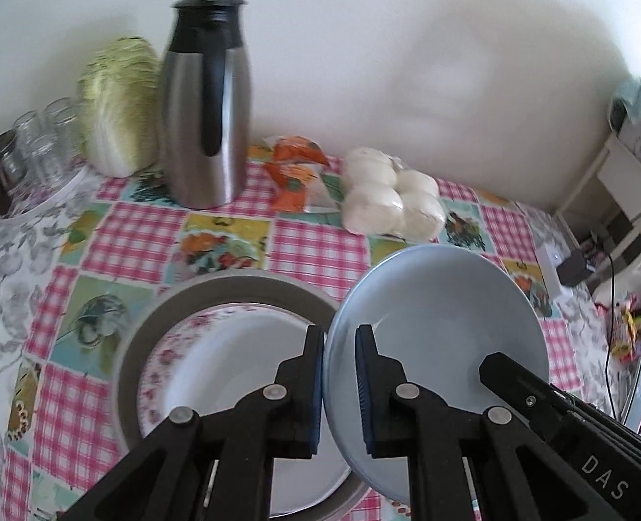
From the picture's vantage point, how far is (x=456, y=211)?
19.64 inches

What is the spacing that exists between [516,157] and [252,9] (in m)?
0.593

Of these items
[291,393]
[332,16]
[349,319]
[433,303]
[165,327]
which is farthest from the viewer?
[332,16]

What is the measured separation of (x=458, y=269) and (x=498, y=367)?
2.28 inches

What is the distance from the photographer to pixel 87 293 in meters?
0.279

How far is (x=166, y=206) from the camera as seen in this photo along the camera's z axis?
38.3 cm

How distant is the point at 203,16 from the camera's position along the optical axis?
209 millimetres

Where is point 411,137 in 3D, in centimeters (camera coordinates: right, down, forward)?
(17.0, -23.2, 52.0)

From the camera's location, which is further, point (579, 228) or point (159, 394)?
point (579, 228)

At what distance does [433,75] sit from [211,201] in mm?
413

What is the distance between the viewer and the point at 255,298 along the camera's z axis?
0.884 feet

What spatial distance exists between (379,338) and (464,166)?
1.812 ft

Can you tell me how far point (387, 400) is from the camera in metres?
0.078

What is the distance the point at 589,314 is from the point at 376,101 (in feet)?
1.941

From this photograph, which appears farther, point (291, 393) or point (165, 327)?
point (165, 327)

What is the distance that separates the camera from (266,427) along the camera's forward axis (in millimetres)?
68

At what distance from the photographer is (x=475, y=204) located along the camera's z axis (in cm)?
52.2

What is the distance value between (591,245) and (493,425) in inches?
35.15

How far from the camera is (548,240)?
1.708 ft

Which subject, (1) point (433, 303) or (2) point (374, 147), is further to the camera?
(2) point (374, 147)

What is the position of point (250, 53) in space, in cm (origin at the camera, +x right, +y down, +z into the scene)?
(-11.7, -33.1, 39.2)

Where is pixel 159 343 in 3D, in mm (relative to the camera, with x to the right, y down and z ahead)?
(-136, 70, 221)

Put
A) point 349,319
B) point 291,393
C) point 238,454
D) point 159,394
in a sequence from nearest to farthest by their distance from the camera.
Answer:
point 238,454 → point 291,393 → point 349,319 → point 159,394
